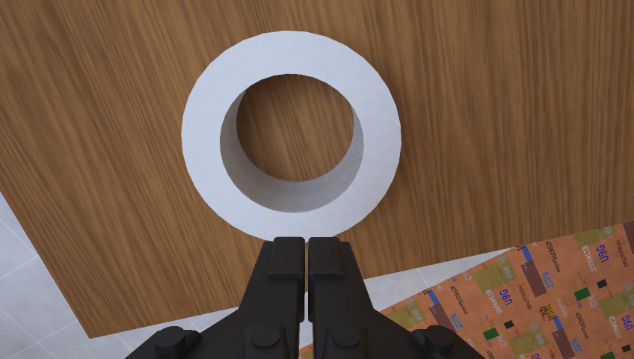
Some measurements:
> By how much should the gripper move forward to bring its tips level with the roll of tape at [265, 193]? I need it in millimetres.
128 mm
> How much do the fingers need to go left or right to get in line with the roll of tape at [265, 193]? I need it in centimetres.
2.6 cm left
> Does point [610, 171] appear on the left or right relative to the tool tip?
right
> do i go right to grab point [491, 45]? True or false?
true
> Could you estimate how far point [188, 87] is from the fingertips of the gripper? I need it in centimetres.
17.5 cm
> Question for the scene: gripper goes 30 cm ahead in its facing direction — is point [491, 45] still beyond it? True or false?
false
